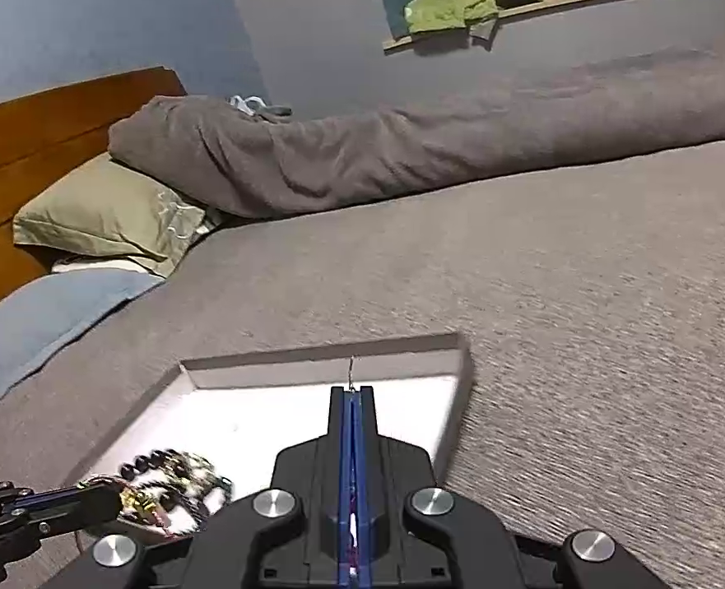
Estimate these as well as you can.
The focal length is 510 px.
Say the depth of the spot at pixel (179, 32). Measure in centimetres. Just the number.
186.1
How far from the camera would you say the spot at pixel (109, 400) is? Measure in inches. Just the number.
20.7
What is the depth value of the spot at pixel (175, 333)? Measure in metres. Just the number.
0.661
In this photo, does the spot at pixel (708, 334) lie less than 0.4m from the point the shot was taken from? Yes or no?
yes
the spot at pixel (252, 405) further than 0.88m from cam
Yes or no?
no
